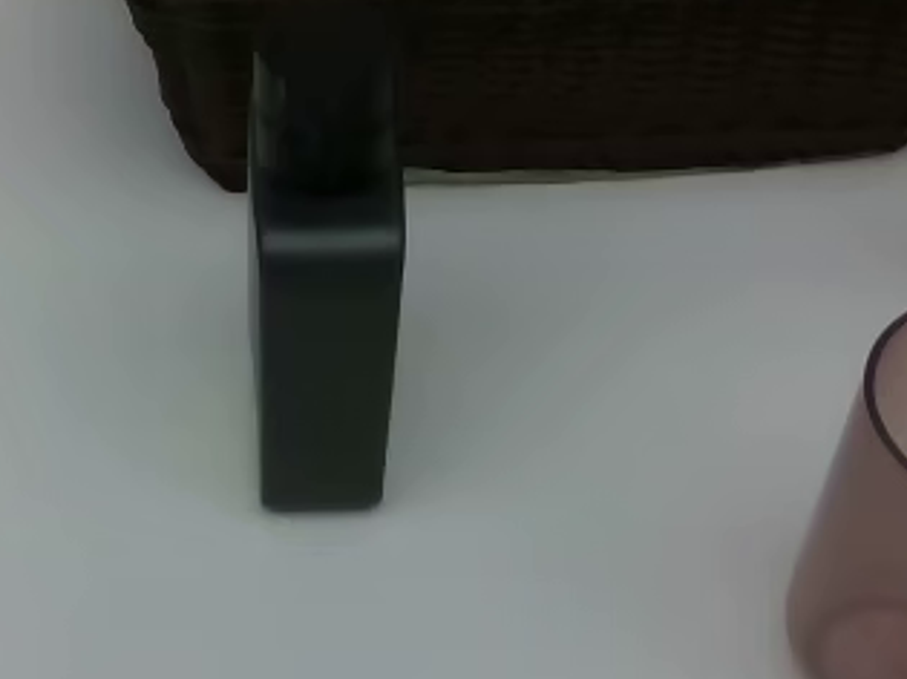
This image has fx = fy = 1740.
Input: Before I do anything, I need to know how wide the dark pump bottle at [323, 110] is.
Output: I'd estimate 34mm.
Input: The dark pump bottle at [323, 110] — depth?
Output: The camera is 382mm from the dark pump bottle at [323, 110].
